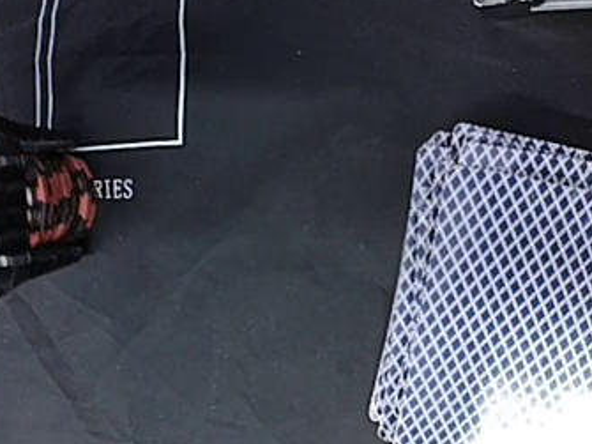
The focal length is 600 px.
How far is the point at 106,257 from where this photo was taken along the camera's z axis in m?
0.233

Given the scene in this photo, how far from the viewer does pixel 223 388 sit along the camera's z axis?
0.216 m

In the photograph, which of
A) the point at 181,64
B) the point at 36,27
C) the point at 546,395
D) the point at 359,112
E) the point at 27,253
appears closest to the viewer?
the point at 27,253

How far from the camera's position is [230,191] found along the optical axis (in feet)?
0.687

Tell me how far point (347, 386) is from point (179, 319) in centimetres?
6.8

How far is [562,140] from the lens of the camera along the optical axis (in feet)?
0.544

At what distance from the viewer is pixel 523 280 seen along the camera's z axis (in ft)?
0.499

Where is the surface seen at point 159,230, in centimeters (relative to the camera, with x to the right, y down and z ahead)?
(-5.1, 0.3, 22.2)

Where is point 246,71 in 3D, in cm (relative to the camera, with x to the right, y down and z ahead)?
(-1.8, -5.2, 20.5)

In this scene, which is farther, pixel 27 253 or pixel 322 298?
pixel 322 298

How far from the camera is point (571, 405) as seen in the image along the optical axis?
0.145m

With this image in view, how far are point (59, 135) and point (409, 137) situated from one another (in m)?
0.135

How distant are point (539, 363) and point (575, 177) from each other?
0.051 meters

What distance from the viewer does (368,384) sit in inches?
7.64

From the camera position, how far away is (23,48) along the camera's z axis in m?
0.247

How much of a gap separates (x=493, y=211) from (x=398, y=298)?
3.5 centimetres

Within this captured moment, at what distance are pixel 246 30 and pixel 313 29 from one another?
2.5 cm

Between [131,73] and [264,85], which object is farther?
[131,73]

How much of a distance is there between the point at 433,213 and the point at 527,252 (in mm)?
27

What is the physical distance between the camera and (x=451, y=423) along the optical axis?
16.1cm

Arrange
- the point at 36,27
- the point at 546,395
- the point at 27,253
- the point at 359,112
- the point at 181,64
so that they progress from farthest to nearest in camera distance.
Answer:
the point at 36,27
the point at 181,64
the point at 359,112
the point at 546,395
the point at 27,253

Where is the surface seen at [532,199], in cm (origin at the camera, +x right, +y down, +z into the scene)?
(6.1, -0.6, 14.8)

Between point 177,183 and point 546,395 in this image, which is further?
point 177,183
